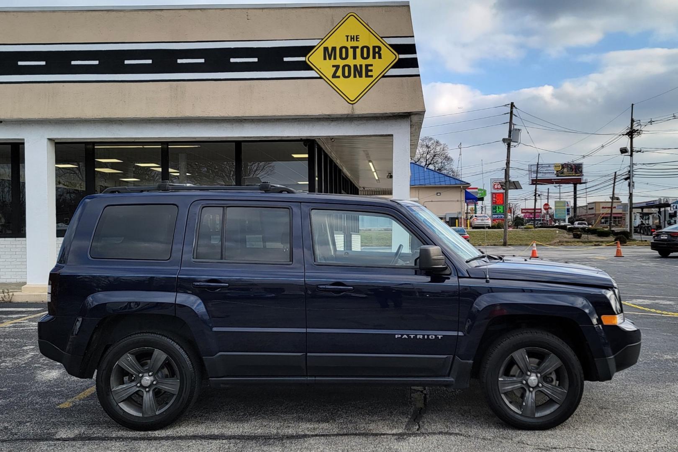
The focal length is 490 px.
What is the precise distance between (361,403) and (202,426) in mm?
1387

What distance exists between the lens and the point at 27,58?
10.4 meters

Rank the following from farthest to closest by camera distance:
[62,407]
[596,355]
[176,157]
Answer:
[176,157]
[62,407]
[596,355]

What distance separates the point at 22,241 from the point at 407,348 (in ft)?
36.9

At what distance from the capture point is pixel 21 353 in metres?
6.21

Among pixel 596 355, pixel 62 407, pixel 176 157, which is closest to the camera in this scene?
pixel 596 355

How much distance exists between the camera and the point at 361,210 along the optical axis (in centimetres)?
404

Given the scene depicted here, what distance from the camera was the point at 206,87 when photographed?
405 inches

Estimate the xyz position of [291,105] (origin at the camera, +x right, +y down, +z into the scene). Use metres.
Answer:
(-0.98, -2.51, 10.24)

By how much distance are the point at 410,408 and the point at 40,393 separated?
355 cm

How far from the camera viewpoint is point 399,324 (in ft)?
12.4

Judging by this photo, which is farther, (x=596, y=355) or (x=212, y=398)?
(x=212, y=398)

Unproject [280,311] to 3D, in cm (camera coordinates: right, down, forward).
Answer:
(-45, 66, 381)

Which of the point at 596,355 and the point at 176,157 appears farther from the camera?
the point at 176,157

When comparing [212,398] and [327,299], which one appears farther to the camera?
[212,398]

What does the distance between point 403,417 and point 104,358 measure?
2.45 metres

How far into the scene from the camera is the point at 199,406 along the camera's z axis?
4.41 metres

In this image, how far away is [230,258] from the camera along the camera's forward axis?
3.95 metres

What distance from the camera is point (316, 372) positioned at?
3.86 metres

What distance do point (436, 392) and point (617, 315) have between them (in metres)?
1.78

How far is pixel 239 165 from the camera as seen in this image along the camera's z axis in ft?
38.1

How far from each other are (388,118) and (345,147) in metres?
3.51

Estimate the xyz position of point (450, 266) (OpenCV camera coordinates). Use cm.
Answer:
(87, 32, 385)
